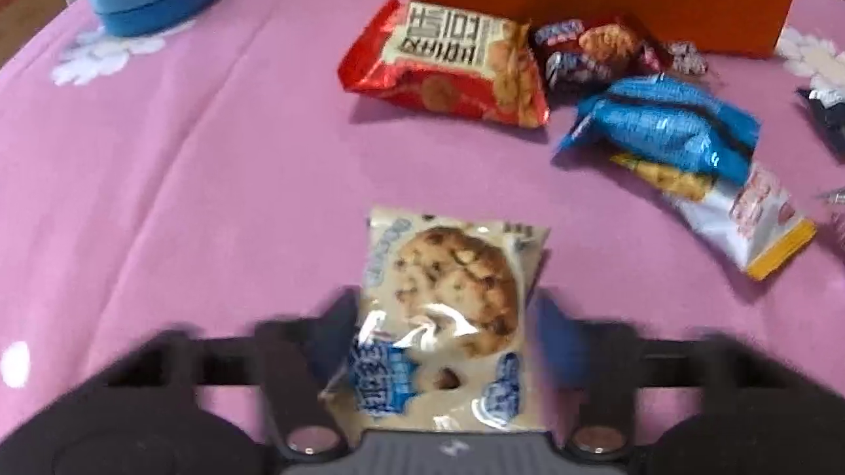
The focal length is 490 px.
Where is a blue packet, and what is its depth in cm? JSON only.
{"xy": [656, 118], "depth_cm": 19.3}
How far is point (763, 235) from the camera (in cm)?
17.0
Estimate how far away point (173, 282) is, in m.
0.17
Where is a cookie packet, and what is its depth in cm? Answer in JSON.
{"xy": [419, 55], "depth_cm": 23.5}
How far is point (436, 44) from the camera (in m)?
0.25
